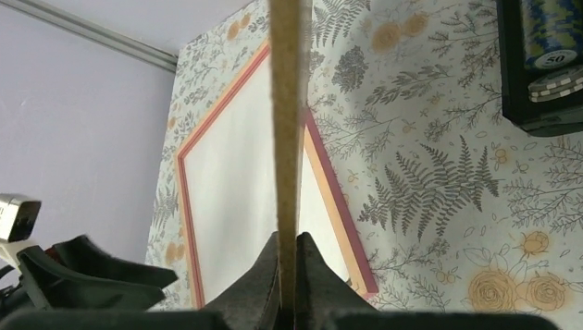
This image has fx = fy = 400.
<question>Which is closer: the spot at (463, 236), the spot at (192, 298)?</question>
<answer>The spot at (463, 236).</answer>
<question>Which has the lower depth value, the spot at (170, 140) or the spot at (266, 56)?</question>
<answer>The spot at (266, 56).</answer>
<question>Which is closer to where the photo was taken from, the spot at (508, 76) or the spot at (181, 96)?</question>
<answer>The spot at (508, 76).</answer>
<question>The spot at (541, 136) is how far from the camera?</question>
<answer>Roughly 318 millimeters.</answer>
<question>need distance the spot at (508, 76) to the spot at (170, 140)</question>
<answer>Roughly 725 millimeters.</answer>
